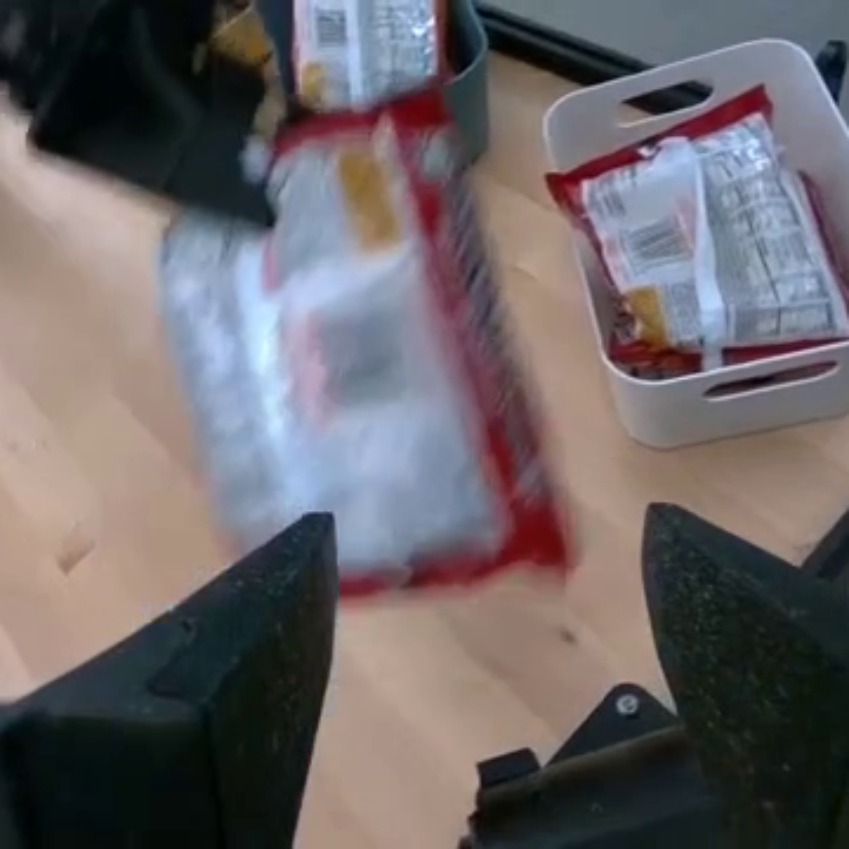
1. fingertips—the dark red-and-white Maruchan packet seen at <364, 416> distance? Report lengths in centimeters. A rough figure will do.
Around 11 cm to the dark red-and-white Maruchan packet seen at <364, 416>.
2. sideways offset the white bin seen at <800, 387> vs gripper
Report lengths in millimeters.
Roughly 167 mm right.
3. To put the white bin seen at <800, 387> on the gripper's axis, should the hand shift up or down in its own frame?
For pointing at the white bin seen at <800, 387>, the required vertical shift in the gripper's own frame is down.
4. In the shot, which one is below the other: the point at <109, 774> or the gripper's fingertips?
The point at <109, 774> appears below the gripper's fingertips in the shot.
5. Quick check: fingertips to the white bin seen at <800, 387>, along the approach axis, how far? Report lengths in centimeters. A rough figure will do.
Around 24 cm forward.
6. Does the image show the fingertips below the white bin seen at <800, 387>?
Yes.
